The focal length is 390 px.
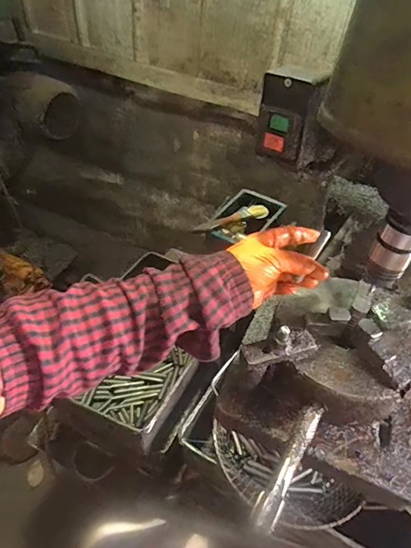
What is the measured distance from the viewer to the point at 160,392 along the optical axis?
91.2 cm

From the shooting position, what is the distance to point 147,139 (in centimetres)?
163.5

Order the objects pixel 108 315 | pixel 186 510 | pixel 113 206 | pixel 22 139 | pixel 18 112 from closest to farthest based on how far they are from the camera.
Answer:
pixel 108 315, pixel 186 510, pixel 18 112, pixel 22 139, pixel 113 206

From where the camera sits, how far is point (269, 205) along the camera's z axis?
0.788 metres

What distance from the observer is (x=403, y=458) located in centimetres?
48.7

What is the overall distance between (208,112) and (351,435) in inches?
47.54

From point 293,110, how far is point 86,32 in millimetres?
1413

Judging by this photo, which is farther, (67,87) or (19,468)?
(19,468)

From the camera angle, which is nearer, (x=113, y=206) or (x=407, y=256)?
(x=407, y=256)

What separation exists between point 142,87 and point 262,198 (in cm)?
84.8

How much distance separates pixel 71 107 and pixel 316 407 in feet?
4.364

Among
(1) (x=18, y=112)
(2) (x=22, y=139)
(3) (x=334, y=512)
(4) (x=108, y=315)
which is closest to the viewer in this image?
(4) (x=108, y=315)

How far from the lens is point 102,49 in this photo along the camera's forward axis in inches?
53.45

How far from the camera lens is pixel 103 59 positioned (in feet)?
4.583

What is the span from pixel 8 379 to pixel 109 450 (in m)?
0.688

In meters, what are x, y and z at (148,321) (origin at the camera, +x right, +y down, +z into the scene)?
(-0.059, 0.050, 0.413)

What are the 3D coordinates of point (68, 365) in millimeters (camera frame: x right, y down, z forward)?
(-131, 87, 378)

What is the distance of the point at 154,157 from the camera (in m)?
1.702

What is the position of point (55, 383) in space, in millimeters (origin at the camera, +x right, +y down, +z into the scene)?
(-139, 101, 368)

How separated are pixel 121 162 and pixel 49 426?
3.854 ft

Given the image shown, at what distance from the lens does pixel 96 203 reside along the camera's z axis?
2034 millimetres

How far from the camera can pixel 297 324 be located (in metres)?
0.509

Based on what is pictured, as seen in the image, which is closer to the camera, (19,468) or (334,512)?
(334,512)
